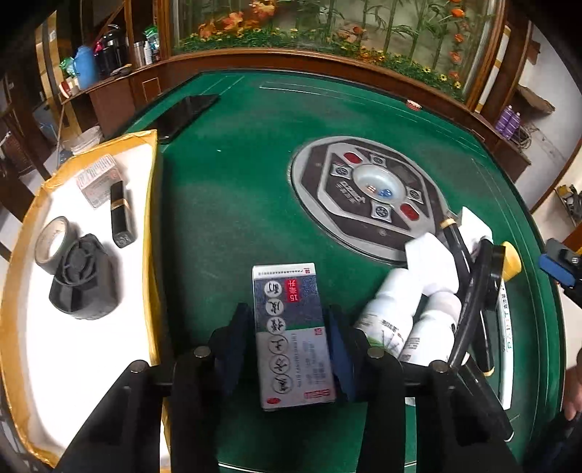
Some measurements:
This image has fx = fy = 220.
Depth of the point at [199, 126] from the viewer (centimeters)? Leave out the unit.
25.9

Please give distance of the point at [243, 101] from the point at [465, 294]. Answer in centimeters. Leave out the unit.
39.7

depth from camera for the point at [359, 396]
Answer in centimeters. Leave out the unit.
6.3

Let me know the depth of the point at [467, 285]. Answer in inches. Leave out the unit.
5.1

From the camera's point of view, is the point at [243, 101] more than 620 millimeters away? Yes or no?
No.

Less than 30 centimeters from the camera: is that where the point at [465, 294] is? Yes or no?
Yes.

